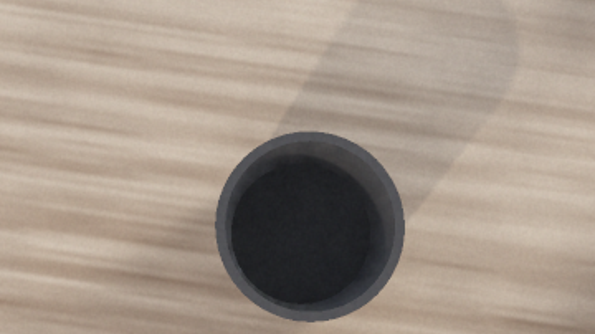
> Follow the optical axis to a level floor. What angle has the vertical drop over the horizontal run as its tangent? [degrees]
83°
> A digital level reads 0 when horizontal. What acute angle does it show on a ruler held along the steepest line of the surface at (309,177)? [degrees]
0°
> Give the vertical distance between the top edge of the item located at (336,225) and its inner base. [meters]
0.045 m
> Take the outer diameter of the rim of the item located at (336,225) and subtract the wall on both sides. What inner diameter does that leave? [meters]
0.043 m
